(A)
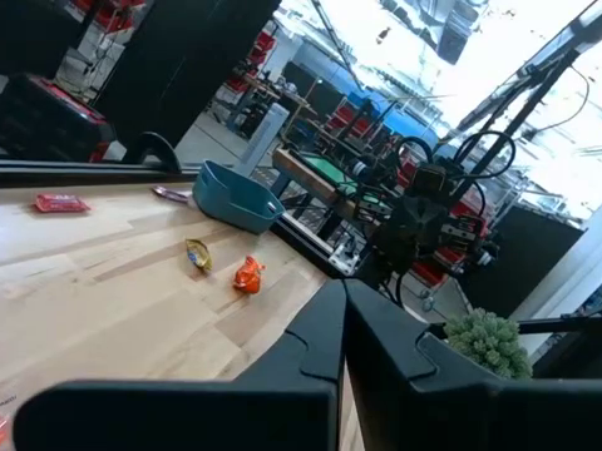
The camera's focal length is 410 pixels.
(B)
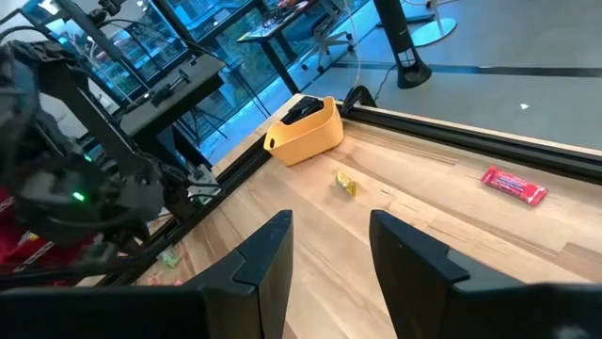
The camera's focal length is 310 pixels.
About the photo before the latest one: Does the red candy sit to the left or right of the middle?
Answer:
Left
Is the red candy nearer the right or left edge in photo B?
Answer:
Right
